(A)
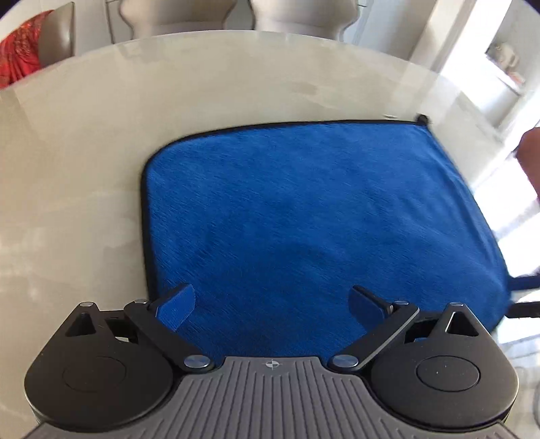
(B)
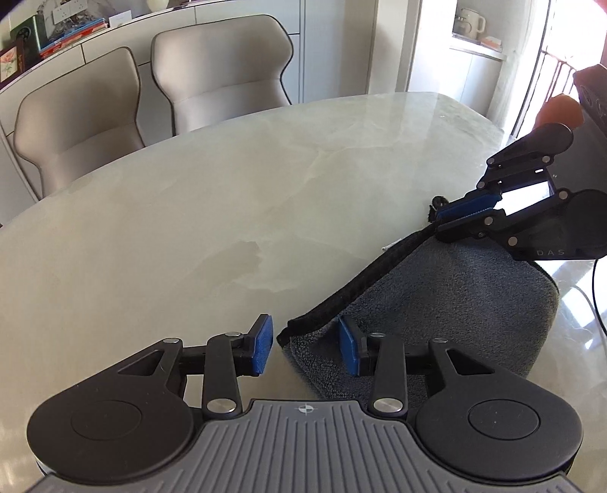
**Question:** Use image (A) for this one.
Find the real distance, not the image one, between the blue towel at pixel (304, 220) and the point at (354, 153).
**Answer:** Roughly 3.8 inches.

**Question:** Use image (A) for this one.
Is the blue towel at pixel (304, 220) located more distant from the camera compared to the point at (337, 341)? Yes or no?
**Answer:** yes

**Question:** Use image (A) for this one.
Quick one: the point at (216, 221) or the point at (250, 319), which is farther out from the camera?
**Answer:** The point at (216, 221), I'd say.

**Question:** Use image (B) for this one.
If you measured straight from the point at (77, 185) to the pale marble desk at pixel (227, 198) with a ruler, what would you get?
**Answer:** It's about 8.8 inches.

